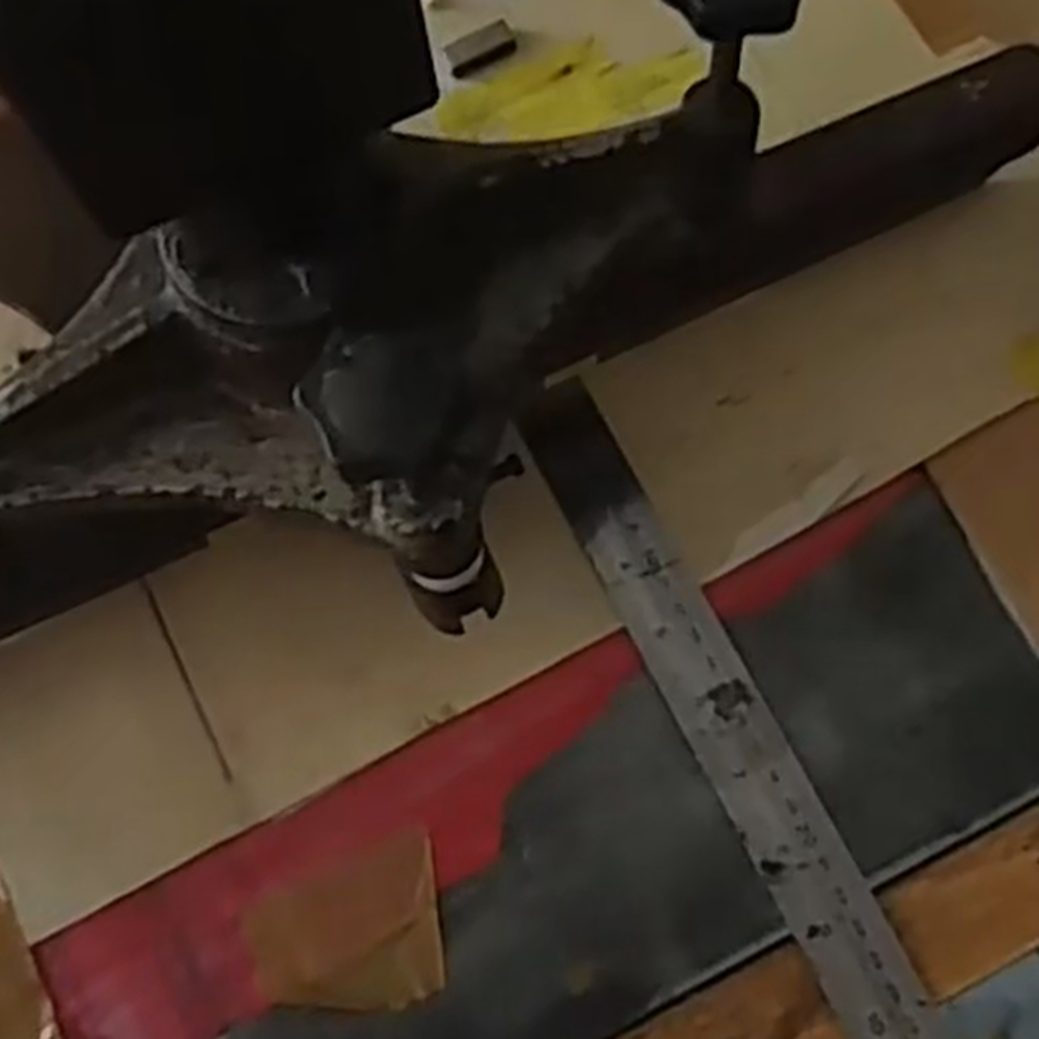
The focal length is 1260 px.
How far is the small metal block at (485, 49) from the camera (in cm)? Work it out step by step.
Edge pixels: (447, 72), (518, 35)
Physical size ~ 3.0 cm
Apparent size = sqrt((518 - 447)**2 + (72 - 35)**2) = 80 px
Depth = focal length * physical size / apparent size = 1260 * 3.0 / 80 = 47.2 cm
